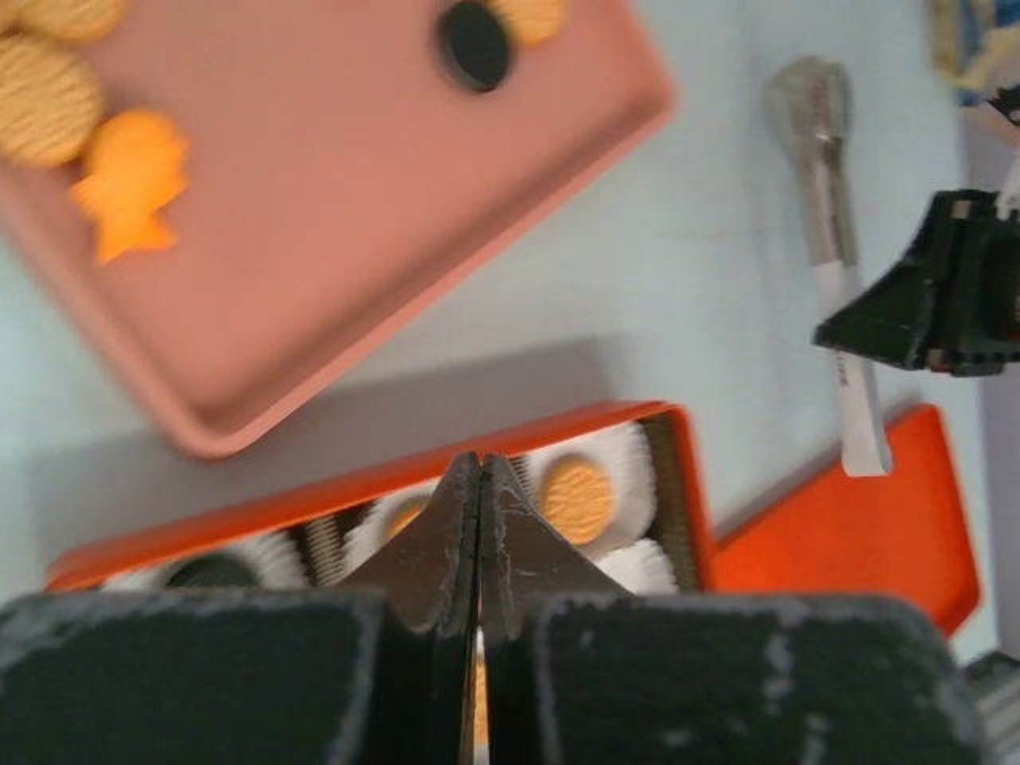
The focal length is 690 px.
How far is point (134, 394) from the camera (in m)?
0.30
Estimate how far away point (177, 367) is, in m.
0.30
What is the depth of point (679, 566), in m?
0.41
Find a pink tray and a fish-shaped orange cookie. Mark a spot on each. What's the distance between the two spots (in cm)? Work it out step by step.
Pink tray: pixel (373, 176), depth ≈ 34.6 cm
Fish-shaped orange cookie: pixel (134, 182), depth ≈ 27.5 cm
Gap in the image plane ≈ 8.8 cm
Depth gap = 34.6 - 27.5 = 7.1 cm
Distance = √(gap in the image plane² + depth gap²) = √(8.8² + 7.1²) = 11.3 cm
